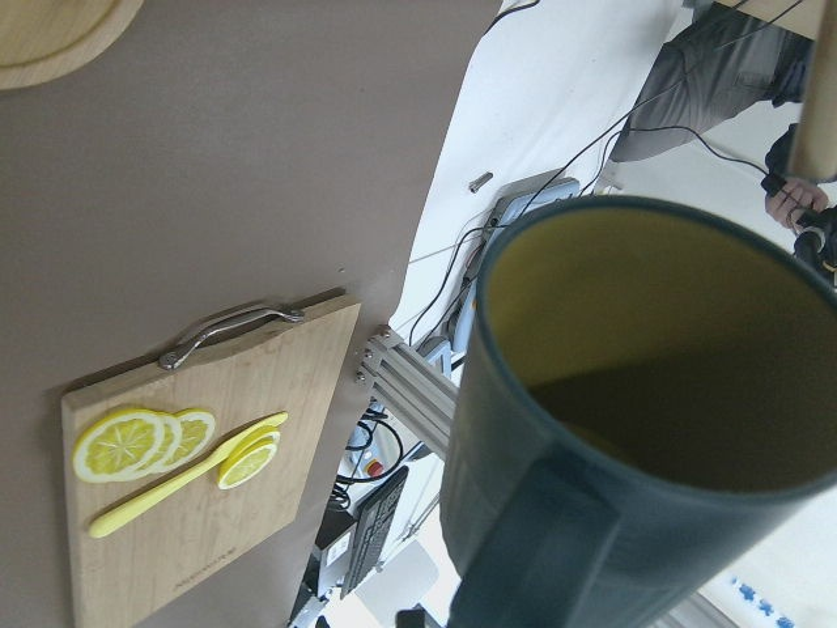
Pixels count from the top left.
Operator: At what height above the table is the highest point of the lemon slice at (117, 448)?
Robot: Approx. 2.6 cm
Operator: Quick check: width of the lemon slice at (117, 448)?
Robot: Approx. 5.7 cm
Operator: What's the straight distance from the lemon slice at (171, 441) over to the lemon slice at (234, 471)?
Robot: Approx. 10.2 cm
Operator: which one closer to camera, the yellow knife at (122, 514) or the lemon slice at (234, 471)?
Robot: The yellow knife
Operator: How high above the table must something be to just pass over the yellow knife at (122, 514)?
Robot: Approx. 2.4 cm
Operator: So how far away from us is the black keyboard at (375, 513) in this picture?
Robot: Approx. 133.0 cm
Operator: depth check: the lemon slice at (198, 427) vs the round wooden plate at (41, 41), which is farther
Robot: The lemon slice
